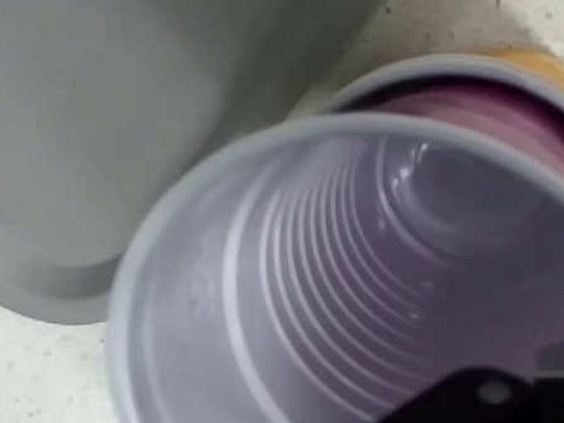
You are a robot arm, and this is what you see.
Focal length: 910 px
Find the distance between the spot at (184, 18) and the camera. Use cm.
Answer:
34.3
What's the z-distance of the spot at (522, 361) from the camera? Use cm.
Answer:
21.2
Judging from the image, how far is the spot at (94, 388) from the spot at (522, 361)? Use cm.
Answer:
25.4
